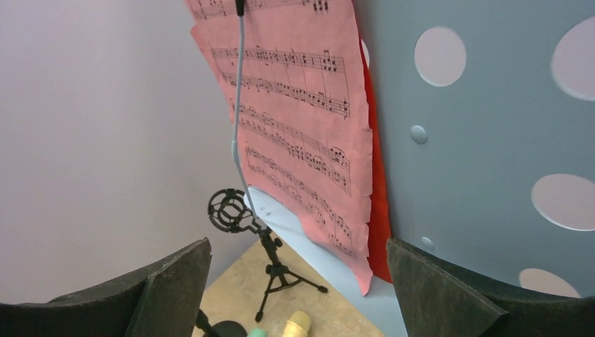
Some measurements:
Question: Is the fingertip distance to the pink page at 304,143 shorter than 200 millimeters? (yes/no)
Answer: Yes.

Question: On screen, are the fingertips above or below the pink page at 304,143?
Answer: Below.

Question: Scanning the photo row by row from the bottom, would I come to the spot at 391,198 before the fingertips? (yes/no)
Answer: No.

